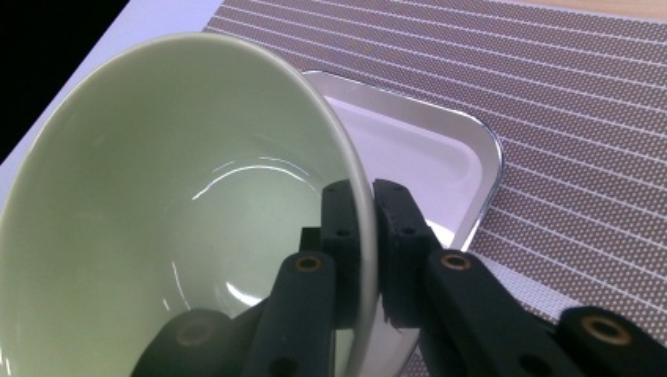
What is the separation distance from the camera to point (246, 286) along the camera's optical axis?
16.8 centimetres

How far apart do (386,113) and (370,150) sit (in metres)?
0.025

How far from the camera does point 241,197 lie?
0.597 ft

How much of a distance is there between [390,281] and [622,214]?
140 millimetres

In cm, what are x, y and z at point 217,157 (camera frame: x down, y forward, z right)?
(-1.6, 18.1, -6.1)

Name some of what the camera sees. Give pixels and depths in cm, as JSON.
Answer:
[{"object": "green bowl", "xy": [158, 204], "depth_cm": 18.1}]

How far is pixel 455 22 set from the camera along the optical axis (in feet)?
0.727

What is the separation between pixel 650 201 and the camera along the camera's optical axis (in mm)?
152

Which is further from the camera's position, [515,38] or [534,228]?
[515,38]

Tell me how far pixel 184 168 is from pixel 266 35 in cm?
15.6

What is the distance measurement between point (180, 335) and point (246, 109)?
0.377ft

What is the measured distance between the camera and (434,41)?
22.2 centimetres

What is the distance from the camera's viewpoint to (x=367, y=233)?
8.3 centimetres

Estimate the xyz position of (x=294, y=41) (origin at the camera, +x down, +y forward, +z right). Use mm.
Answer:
(-114, 267, -30)

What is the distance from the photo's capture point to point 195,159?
179 millimetres

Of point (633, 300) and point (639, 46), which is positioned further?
point (639, 46)

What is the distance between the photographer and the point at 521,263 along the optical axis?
0.527 ft

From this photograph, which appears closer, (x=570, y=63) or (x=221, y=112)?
(x=221, y=112)
